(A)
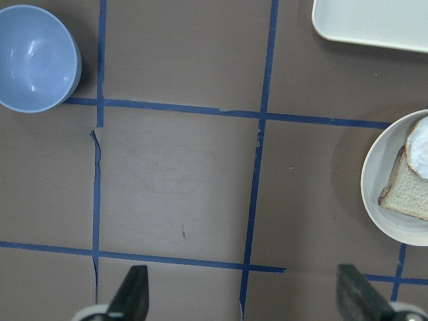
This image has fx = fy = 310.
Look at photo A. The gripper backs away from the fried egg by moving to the left.
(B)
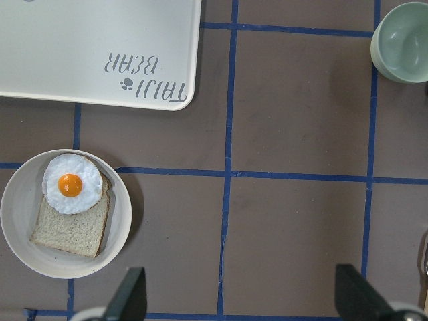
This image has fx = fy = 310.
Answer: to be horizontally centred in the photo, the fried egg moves right.
